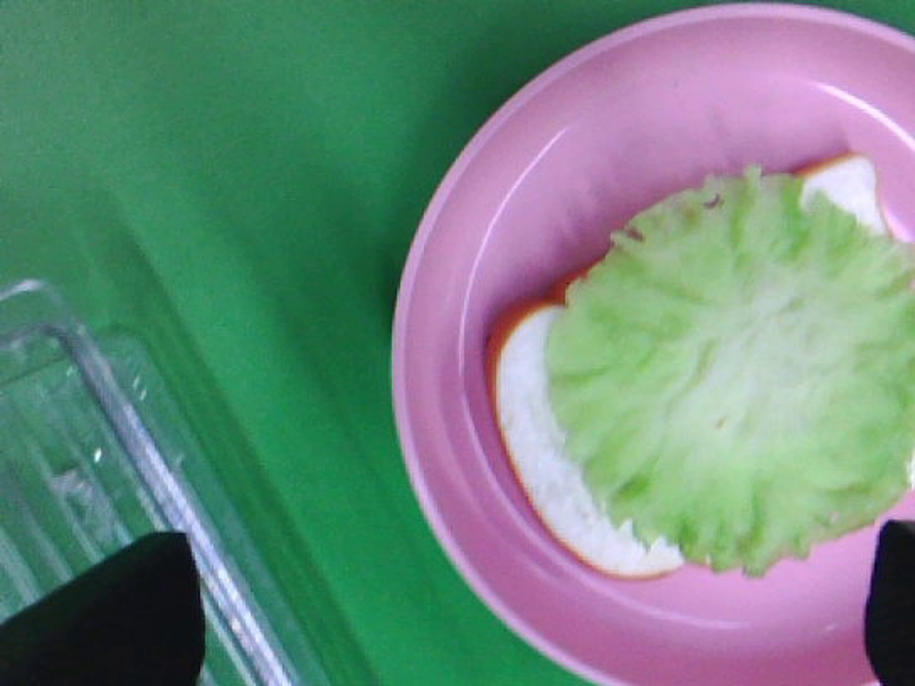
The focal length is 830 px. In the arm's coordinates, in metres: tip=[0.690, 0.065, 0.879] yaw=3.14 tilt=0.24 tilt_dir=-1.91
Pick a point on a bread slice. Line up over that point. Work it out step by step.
Bread slice: at (550, 478)
Where the gripper would land: (493, 416)
Error right in the picture ≈ 0.017 m
Error up in the picture ≈ -0.018 m
Picture right, in the arm's axes = (cos(yaw), sin(yaw)) = (cos(3.14), sin(3.14)) = (-1.000, 0.002)
Picture up, in the arm's axes = (-sin(yaw), cos(yaw)) = (-0.002, -1.000)
Move = error right × picture right + error up × picture up = 0.017 × (-1.000, 0.002) + (-0.018) × (-0.002, -1.000) = (-0.017, 0.018) m
Target = tip + move = (0.690, 0.065) + (-0.017, 0.018) = (0.673, 0.083) m
Length of the move = √((-0.017)² + 0.018²) = 0.025 m
Lined up to begin with (within 0.02 m)? 0.025 ≥ 0.02, so no
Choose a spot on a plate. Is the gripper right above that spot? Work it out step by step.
Plate: at (685, 96)
Where the gripper would land: (493, 416)
Error right in the picture ≈ 0.056 m
Error up in the picture ≈ 0.093 m
Picture right, in the arm's axes = (cos(yaw), sin(yaw)) = (cos(3.14), sin(3.14)) = (-1.000, 0.002)
Picture up, in the arm's axes = (-sin(yaw), cos(yaw)) = (-0.002, -1.000)
Move = error right × picture right + error up × picture up = 0.056 × (-1.000, 0.002) + 0.093 × (-0.002, -1.000) = (-0.056, -0.093) m
Target = tip + move = (0.690, 0.065) + (-0.056, -0.093) = (0.634, -0.028) m
Length of the move = √((-0.056)² + (-0.093)²) = 0.109 m
Lined up (within 0.02 m)? 0.109 ≥ 0.02, so no
